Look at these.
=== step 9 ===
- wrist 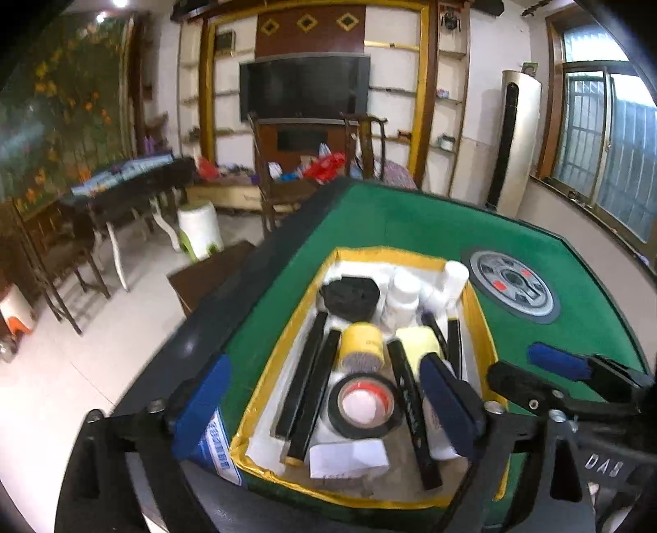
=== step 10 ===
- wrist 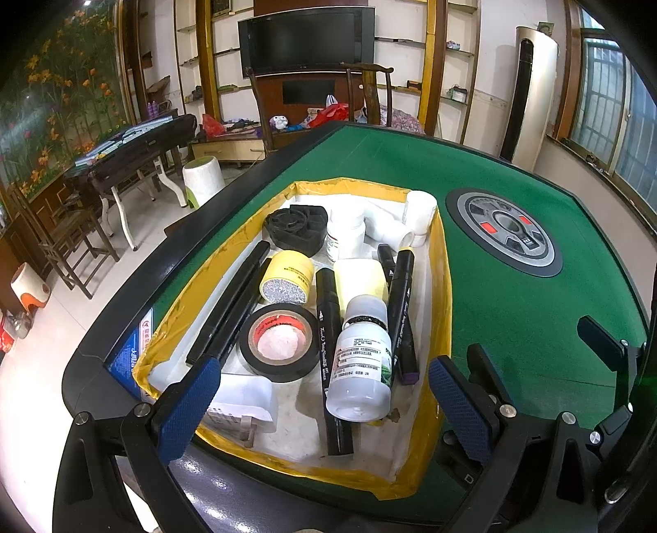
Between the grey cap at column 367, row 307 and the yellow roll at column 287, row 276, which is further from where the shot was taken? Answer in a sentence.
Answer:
The yellow roll lies farther out.
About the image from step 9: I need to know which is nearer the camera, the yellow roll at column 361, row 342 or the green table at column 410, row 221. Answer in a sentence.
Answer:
The yellow roll is closest.
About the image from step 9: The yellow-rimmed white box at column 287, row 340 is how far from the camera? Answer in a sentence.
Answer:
I'd say 8.6 inches.
